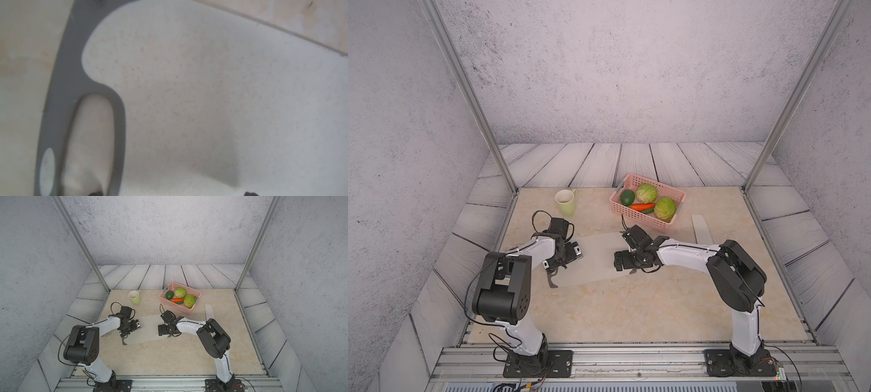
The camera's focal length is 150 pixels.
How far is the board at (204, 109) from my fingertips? 5.6 centimetres
